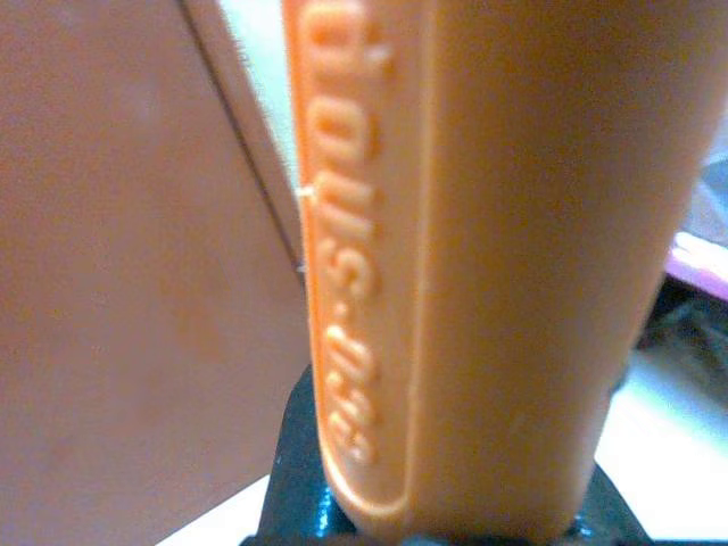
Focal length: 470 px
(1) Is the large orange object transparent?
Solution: No, it is opaque.
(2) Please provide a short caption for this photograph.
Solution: A close-up view of an orange object bearing lettering, beside a reddish-brown surface.
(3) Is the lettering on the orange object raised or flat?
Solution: Raised.
(4) Depth reading at the point at (489, 261)? Answer in a sentence.
Solution: The estimated depth of the point at (489, 261) from the camera is 48 mm.
(5) Point (385, 436): less than 39 mm from camera?
Solution: no
(6) How far away does point (197, 217) sit from the point where this was shot? Answer in a sentence.
Solution: Point (197, 217) appears at a camera distance of 615 mm.
